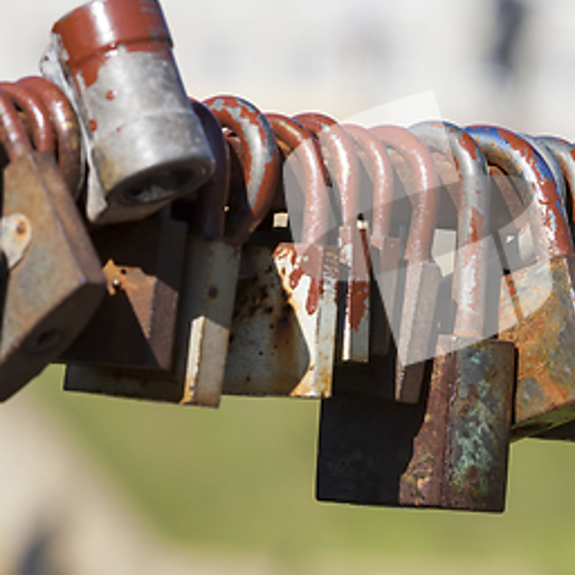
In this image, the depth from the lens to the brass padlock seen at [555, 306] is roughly 51.2 cm.
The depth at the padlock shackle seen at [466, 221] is 52.6 cm.
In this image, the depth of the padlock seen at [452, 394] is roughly 51.3 cm.
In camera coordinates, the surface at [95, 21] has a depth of 46.7 cm.
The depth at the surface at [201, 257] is 48.2 cm.
